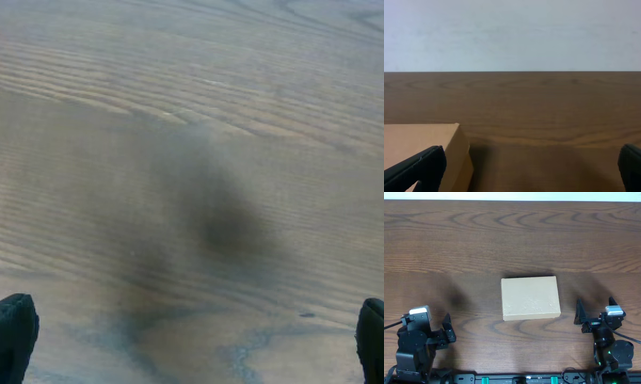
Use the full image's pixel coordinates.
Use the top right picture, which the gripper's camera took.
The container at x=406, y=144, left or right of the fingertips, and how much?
That's 139 millimetres to the left.
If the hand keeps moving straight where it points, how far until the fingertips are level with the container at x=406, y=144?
83 millimetres ahead.
